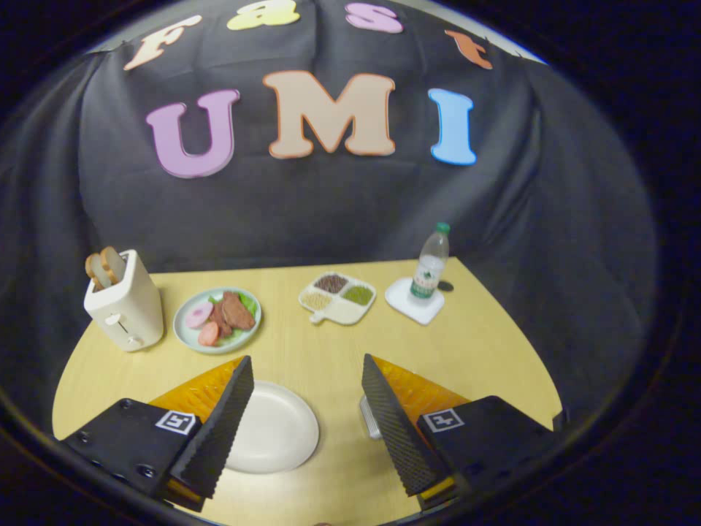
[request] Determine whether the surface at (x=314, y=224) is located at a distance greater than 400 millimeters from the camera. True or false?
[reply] true
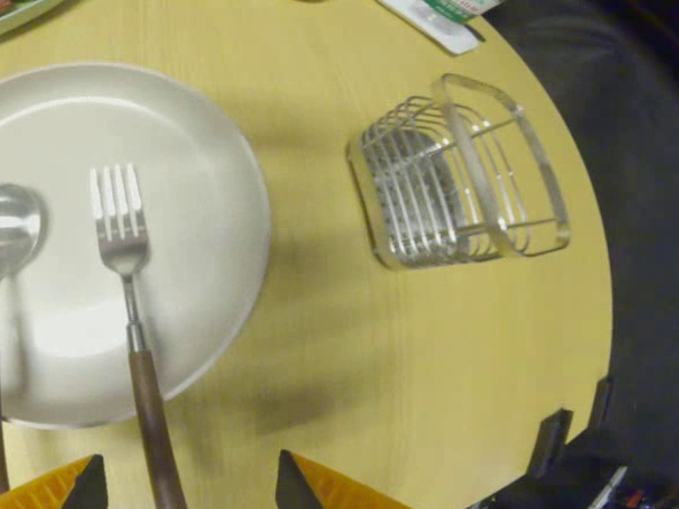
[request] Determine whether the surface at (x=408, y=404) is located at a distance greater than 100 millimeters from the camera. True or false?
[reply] true
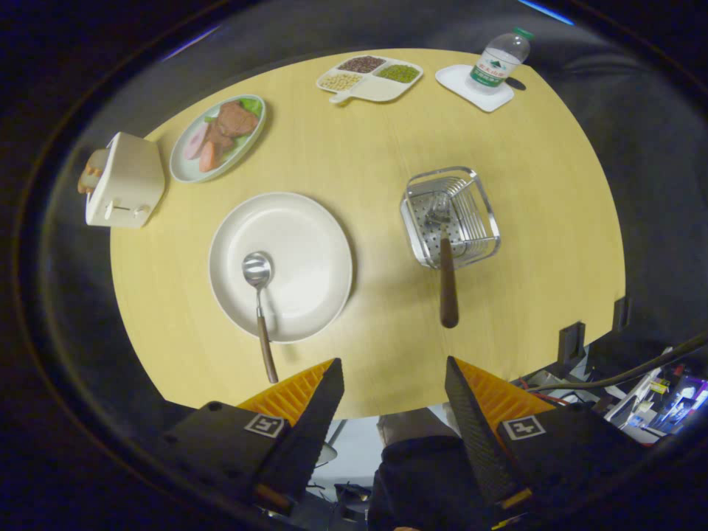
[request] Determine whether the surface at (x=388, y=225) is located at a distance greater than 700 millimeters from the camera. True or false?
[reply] false
